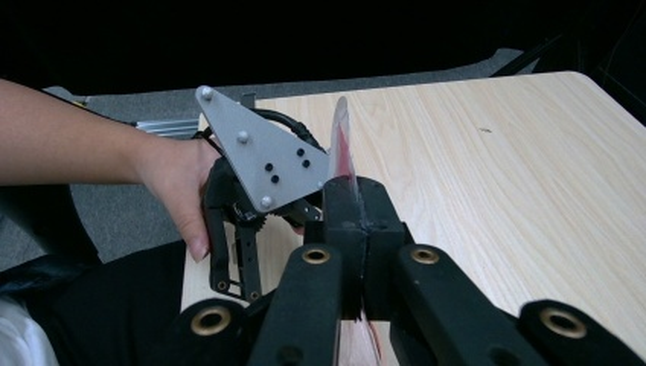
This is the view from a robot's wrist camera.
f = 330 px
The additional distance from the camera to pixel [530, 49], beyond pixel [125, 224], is 23.7 cm.
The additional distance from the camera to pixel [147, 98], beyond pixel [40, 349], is 109.7 cm.
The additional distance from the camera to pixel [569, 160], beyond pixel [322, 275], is 34.0 cm.
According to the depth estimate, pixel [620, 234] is 34.4 cm from the camera.
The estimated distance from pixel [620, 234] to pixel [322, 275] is 41.9 cm.
